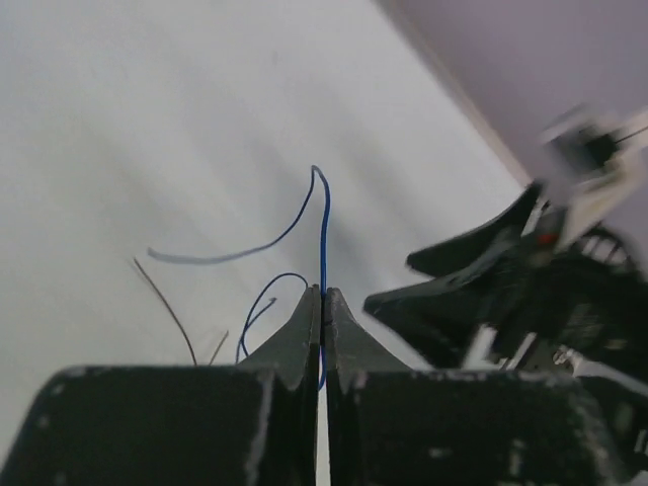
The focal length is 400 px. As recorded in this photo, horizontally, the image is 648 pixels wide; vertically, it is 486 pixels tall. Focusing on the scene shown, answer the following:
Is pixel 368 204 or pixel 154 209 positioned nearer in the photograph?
pixel 154 209

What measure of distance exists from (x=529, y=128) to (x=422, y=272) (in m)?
0.377

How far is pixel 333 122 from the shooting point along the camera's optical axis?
447 millimetres

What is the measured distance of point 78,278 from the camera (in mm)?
336

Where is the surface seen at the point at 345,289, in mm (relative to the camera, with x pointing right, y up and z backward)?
(19, -46, -424)

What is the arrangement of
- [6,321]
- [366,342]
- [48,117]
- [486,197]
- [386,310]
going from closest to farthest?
[366,342]
[386,310]
[6,321]
[48,117]
[486,197]

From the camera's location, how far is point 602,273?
209 millimetres

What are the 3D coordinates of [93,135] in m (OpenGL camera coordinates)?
(-0.212, 0.101, -0.355)

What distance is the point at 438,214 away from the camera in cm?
48.3

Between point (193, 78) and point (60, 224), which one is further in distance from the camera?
point (193, 78)

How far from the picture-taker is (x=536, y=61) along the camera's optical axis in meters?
0.509

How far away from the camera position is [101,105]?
0.361m

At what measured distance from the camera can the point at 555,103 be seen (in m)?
0.530

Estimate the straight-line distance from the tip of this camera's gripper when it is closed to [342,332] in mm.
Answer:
54

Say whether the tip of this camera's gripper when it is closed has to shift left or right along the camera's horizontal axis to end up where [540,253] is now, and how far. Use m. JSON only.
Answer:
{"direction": "right", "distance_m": 0.105}

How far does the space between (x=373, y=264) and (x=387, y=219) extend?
2.22 inches

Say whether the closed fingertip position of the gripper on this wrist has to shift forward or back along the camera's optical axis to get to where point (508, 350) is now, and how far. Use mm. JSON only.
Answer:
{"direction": "forward", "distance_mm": 64}

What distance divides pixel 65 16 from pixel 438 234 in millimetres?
440

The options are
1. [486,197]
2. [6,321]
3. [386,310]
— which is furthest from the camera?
[486,197]

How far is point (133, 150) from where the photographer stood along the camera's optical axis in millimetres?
366

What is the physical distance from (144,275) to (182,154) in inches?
4.78

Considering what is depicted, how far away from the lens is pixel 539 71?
0.515 meters

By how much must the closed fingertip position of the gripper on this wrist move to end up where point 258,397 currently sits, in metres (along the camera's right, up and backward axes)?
(-0.004, 0.005, 0.115)

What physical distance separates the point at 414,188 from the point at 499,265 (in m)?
0.286

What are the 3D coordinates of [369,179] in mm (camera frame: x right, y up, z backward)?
(48, 76, -454)

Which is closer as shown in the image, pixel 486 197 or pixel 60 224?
pixel 60 224

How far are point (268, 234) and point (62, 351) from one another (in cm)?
20.4
